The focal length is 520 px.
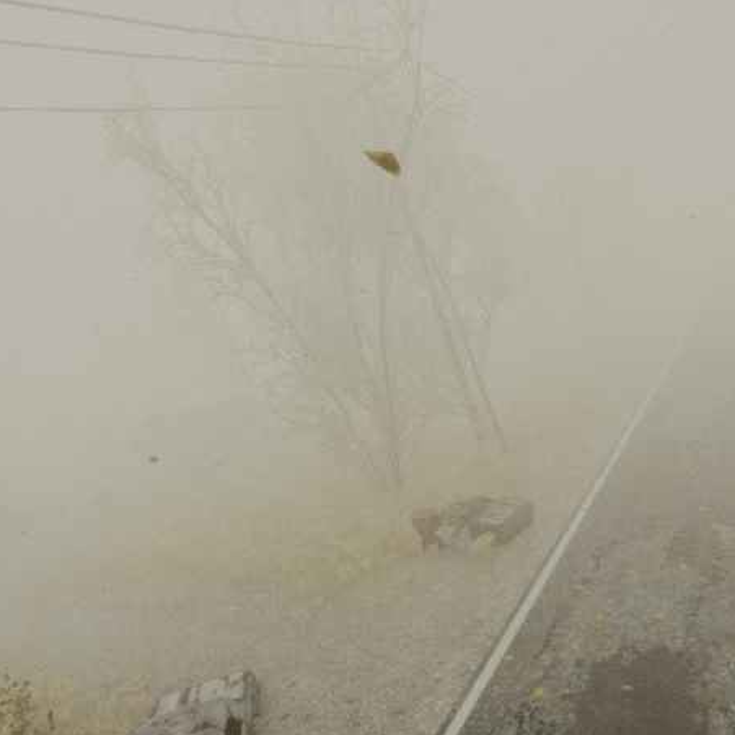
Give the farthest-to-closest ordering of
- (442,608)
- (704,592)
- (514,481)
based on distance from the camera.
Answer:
1. (514,481)
2. (442,608)
3. (704,592)

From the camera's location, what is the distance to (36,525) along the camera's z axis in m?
24.2

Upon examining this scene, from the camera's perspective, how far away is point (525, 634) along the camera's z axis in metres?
7.79

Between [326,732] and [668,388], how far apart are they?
16.1 meters

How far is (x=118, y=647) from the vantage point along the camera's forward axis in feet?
35.9

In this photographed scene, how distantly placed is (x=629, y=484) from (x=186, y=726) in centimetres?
1023

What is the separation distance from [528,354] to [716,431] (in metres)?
17.4

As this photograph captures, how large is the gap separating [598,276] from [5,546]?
32.4 meters

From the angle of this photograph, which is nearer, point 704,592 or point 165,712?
point 165,712

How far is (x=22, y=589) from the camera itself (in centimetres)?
1609

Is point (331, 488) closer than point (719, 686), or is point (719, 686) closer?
point (719, 686)

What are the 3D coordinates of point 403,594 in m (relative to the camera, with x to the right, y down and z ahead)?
(0.70, 4.56, 10.03)

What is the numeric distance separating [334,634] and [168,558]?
7.21m

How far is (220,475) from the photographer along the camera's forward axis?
22.5 meters

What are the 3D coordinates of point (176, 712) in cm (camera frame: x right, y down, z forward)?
(-258, 468, 640)

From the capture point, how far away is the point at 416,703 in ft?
23.3

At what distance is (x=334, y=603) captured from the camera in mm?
10477

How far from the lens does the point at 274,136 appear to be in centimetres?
2279

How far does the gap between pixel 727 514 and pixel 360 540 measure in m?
7.18

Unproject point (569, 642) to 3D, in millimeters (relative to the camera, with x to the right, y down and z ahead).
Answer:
(2917, 4024, 7351)

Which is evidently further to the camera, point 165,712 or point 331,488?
point 331,488

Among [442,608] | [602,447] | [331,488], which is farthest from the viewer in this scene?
[331,488]

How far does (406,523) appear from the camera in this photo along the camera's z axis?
1237 centimetres
